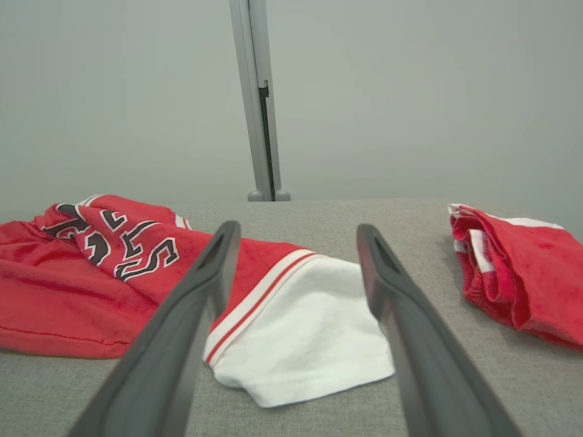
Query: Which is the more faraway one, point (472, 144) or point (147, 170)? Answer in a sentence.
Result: As for point (472, 144) and point (147, 170), the farther away is point (147, 170).
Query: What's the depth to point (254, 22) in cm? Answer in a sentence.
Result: The z-distance from the camera to point (254, 22) is 57 centimetres.
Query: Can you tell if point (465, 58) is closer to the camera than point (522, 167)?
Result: Yes.
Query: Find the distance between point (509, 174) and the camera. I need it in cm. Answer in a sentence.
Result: Point (509, 174) sits 67 centimetres from the camera.
